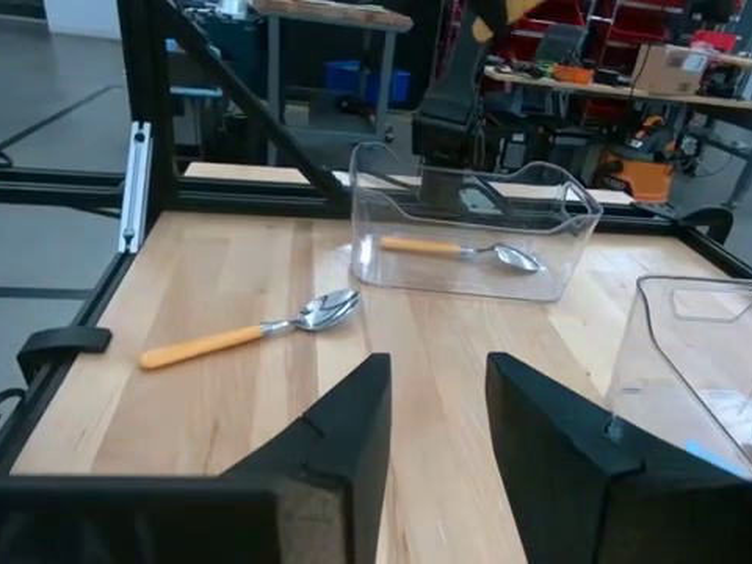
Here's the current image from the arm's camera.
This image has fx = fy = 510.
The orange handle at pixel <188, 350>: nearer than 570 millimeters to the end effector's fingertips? yes
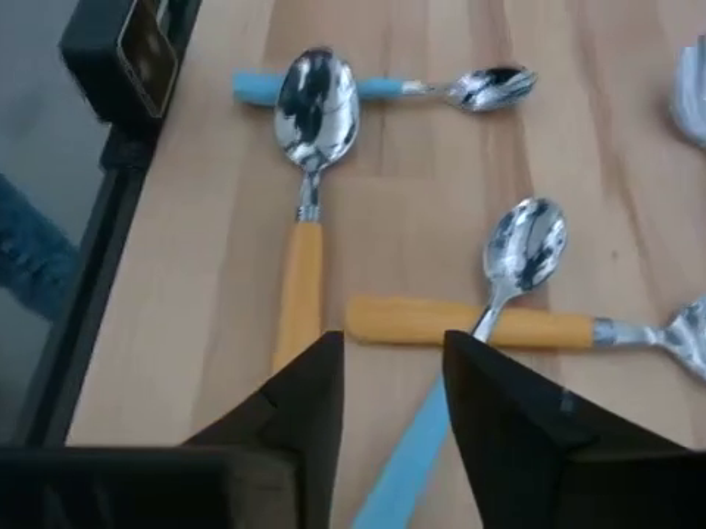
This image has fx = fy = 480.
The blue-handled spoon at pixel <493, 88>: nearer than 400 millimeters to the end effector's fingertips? yes
